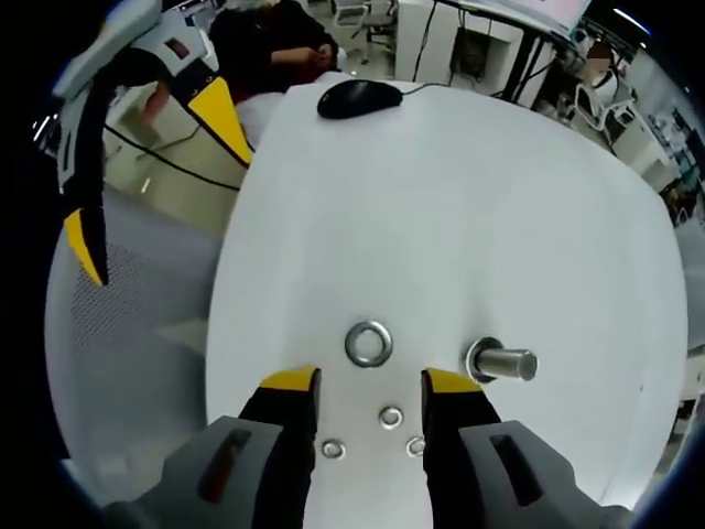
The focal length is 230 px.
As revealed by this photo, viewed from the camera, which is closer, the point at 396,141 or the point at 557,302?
the point at 557,302

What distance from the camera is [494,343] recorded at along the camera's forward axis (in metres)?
0.145

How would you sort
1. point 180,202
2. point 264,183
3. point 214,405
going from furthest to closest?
point 180,202, point 264,183, point 214,405

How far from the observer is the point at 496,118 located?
0.781 ft

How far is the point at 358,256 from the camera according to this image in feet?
0.615

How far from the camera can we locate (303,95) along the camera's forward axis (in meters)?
0.265

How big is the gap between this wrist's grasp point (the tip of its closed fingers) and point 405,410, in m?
0.058

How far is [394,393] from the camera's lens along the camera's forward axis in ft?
0.507

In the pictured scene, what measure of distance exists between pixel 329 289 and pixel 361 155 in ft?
0.456

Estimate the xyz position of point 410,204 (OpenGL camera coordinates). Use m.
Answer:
(0.044, 0.058, -0.199)

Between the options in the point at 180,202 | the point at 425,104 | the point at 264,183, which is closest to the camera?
the point at 264,183

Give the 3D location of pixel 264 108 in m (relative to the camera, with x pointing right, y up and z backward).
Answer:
(-0.302, 0.510, -0.566)

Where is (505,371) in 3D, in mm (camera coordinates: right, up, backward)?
(84, -59, -108)

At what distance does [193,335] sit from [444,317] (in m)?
0.225

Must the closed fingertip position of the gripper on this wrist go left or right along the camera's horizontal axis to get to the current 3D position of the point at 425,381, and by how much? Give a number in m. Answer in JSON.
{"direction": "right", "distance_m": 0.024}

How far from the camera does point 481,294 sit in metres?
0.173

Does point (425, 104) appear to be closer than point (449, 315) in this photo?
No

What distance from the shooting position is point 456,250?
0.185 m

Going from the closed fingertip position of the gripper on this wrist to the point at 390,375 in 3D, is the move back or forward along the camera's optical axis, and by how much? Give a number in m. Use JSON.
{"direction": "forward", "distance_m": 0.034}

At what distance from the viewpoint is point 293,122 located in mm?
245

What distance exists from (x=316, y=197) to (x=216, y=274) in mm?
125

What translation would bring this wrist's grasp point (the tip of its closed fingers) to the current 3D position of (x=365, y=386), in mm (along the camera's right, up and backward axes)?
(-1, -24, -32)

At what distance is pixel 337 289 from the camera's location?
180 millimetres

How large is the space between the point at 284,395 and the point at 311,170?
0.205 m

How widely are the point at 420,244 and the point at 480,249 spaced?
0.182 feet

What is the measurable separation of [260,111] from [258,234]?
644mm

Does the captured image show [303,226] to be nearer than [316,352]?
No
